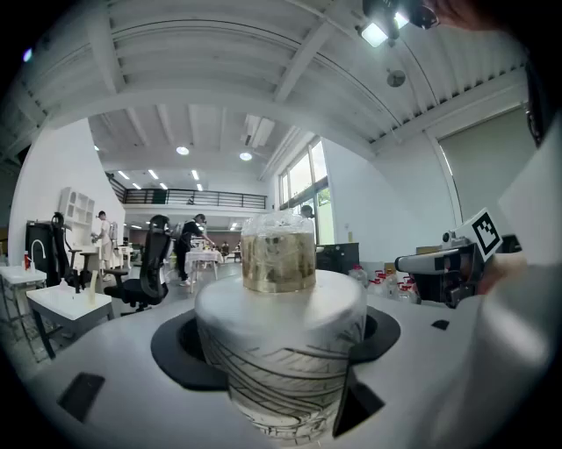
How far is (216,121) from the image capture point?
4.013 metres

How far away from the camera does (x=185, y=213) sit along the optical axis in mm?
5374

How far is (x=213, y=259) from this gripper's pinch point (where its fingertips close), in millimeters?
2423

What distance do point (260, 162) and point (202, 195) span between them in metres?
3.372

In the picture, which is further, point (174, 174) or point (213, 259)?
point (174, 174)

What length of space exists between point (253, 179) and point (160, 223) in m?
6.418

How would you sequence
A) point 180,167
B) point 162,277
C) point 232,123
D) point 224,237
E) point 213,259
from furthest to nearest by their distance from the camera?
point 224,237 > point 180,167 > point 232,123 > point 213,259 > point 162,277

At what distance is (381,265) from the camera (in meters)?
1.876

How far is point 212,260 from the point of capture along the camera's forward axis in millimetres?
2149

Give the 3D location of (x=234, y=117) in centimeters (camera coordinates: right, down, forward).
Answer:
(-165.3, -390.3, 381.7)

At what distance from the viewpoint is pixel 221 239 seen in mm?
7183

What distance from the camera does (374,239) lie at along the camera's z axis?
2.076 m

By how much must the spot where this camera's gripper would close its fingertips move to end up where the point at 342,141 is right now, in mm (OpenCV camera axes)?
(938, -1321, 1579)

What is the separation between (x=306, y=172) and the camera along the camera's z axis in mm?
4442

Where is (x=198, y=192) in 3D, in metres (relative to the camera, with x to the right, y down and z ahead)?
(-4.033, -1.623, 5.798)

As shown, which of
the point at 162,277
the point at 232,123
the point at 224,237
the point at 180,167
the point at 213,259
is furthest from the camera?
the point at 224,237

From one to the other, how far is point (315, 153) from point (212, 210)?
5.103 m

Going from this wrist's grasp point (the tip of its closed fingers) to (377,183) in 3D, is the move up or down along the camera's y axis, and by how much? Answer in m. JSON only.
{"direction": "up", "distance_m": 0.802}

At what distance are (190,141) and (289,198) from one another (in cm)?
535.9

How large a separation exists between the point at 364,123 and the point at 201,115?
5.210 metres

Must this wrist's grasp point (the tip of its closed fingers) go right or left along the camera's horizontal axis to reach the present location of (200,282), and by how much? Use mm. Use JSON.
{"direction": "left", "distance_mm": 1838}

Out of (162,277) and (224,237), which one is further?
(224,237)

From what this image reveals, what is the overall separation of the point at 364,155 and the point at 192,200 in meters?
6.882

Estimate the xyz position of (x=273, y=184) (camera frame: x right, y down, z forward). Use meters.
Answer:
(-0.328, -2.039, 6.410)

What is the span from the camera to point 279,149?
4796 millimetres

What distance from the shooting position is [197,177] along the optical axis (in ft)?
19.045

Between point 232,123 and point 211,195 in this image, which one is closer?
point 232,123
